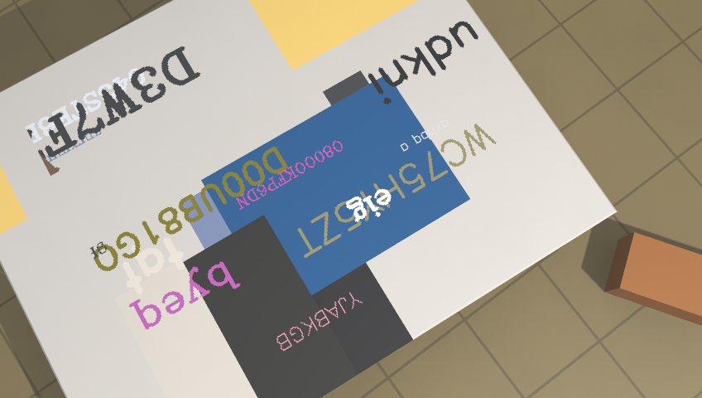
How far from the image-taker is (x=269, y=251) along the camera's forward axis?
24.4 cm

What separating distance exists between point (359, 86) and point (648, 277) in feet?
0.48

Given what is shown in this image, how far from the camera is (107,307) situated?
0.787ft

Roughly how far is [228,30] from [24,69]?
0.414ft

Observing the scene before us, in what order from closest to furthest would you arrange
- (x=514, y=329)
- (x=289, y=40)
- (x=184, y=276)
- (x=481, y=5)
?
(x=184, y=276) < (x=289, y=40) < (x=514, y=329) < (x=481, y=5)

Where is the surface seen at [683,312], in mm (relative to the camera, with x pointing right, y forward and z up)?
(141, 284, -48)

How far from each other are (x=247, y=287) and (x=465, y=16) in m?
0.14

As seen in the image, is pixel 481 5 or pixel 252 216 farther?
pixel 481 5

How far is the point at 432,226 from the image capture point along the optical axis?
0.25 m

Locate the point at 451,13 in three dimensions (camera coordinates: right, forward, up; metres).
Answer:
(0.040, 0.266, 0.073)

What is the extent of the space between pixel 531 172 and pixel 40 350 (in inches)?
8.80

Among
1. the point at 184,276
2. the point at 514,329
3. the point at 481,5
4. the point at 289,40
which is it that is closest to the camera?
the point at 184,276

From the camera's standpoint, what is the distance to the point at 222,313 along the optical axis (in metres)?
0.24

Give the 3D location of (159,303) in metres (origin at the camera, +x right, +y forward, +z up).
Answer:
(-0.069, 0.240, -0.038)

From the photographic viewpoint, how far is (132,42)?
0.26 meters

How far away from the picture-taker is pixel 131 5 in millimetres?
333

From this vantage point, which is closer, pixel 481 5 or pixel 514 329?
pixel 514 329

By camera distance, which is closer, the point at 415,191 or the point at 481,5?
the point at 415,191

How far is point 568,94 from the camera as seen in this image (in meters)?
0.32

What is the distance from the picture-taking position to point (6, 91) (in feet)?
0.85

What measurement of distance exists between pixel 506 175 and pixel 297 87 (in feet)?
0.28

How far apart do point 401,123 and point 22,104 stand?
0.15 meters

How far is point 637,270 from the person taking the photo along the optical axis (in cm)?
28.4
